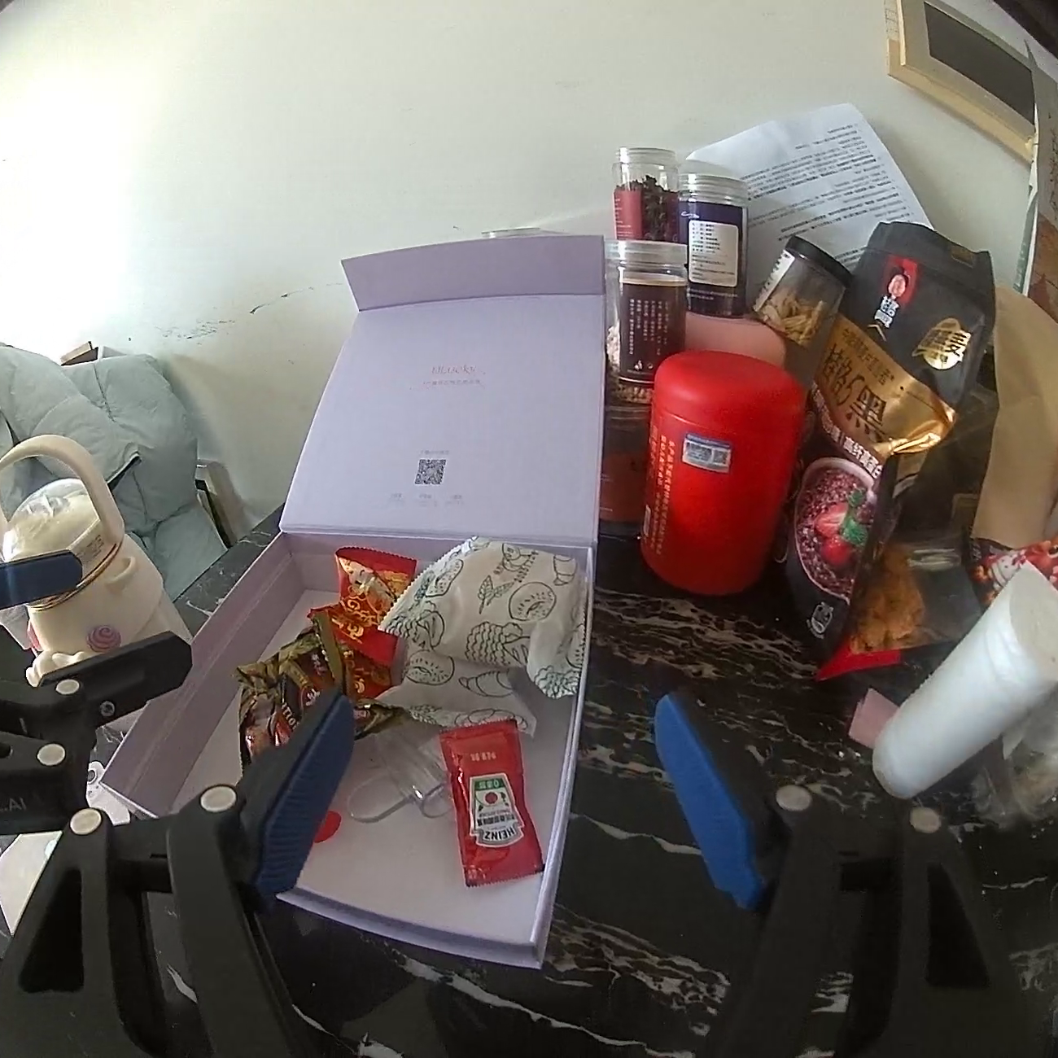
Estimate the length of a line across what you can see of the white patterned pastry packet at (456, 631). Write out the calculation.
Actual size ≈ 9.9 cm
Endpoints: (383, 629), (586, 637)
Apparent size = √((586 - 383)² + (637 - 629)²) = 203 px
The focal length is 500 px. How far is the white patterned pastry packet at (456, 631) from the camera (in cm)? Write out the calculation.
Depth = focal length × actual size / apparent size = 500 × 9.9 / 203 = 24.4 cm
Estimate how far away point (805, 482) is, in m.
0.295
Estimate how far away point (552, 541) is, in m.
0.304
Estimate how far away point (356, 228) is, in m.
0.487
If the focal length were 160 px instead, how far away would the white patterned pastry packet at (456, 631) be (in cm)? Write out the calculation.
Depth = focal length × actual size / apparent size = 160 × 9.9 / 203 = 7.8 cm
